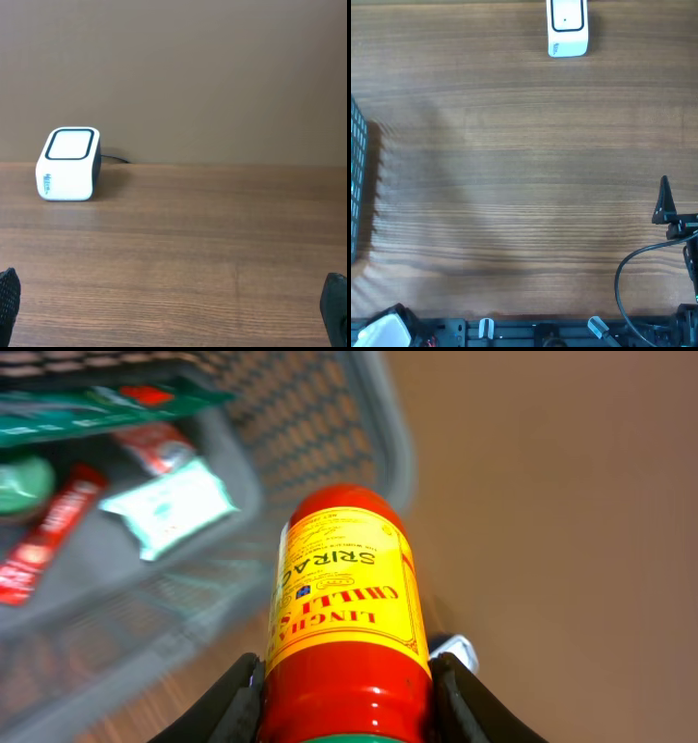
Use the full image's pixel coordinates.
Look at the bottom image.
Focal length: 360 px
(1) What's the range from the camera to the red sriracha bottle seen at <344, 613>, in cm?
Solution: 9.0 cm.
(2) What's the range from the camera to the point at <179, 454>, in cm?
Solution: 42.5 cm.
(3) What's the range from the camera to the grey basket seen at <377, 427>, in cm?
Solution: 35.7 cm.
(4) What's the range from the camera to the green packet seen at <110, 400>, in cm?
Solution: 35.4 cm.
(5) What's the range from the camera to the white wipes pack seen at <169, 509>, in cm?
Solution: 40.9 cm.
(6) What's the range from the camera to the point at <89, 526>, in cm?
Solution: 38.2 cm.
